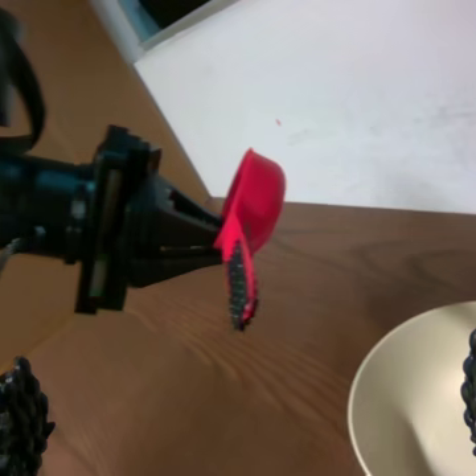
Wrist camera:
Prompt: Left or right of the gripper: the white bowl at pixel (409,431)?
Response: Right.

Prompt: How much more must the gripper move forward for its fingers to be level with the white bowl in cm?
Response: 16.2cm.

